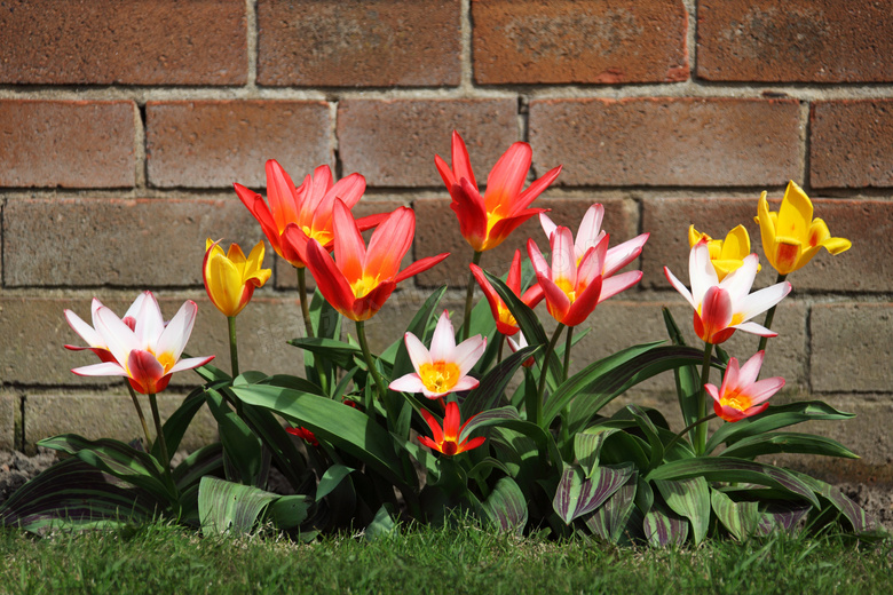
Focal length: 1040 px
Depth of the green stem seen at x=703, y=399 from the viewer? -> 73.9 centimetres
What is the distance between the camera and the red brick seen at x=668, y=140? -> 89.8 centimetres
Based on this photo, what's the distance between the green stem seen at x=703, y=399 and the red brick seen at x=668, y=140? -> 26.2 centimetres
